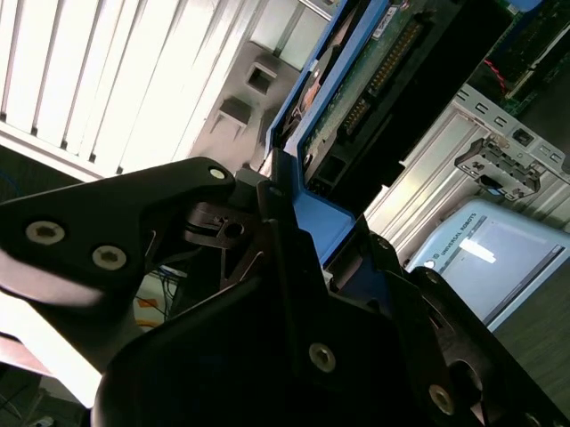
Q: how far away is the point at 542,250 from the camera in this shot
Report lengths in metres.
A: The camera is 0.550 m from the point at 542,250.
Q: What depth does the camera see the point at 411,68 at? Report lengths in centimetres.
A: Maybe 10.8 cm.
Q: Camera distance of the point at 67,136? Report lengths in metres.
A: 0.482 m.
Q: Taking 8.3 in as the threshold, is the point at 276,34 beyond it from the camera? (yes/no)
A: yes
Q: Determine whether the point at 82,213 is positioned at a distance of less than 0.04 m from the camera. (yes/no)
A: no
